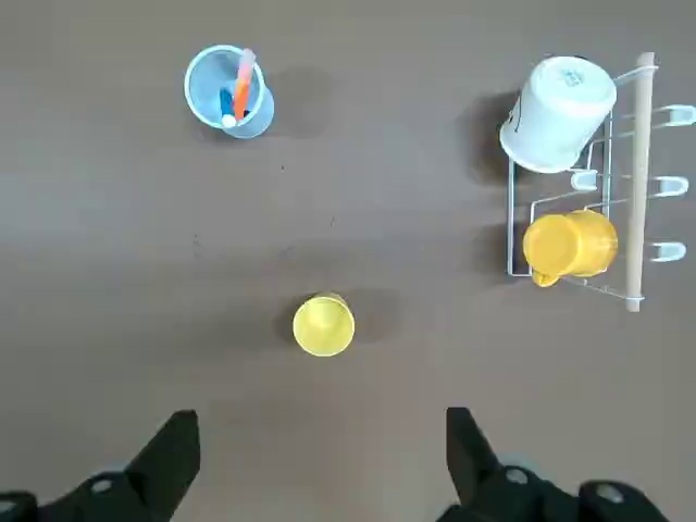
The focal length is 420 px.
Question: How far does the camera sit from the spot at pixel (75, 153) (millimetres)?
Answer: 577 millimetres

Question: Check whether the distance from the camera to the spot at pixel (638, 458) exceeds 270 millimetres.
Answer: Yes

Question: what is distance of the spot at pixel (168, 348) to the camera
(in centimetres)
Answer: 61.6 centimetres

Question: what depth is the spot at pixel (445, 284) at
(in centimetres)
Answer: 59.5 centimetres

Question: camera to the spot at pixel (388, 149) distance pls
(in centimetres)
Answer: 56.9 centimetres

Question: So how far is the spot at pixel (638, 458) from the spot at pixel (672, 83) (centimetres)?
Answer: 53.4 centimetres

